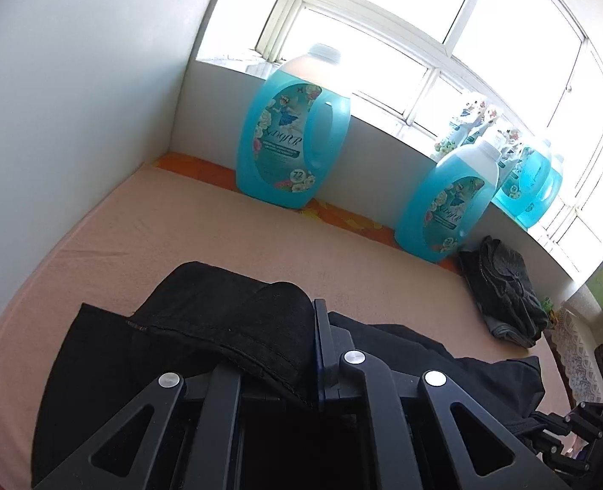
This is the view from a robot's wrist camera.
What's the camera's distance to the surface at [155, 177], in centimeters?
36.4
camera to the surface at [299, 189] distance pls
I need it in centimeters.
42.6
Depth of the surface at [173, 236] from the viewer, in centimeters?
29.6
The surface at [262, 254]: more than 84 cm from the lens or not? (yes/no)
No
